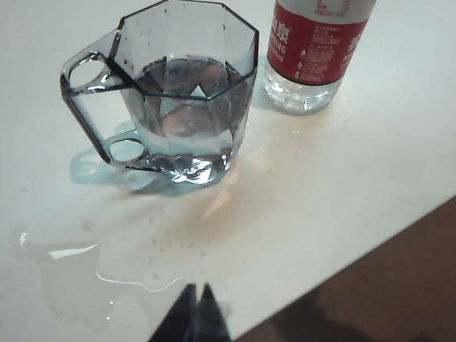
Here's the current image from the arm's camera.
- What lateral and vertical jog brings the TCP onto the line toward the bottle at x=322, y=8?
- Right: 63 millimetres, then up: 55 millimetres.
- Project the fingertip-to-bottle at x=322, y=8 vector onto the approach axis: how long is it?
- 171 millimetres.
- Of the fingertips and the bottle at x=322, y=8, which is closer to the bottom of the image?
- The fingertips.
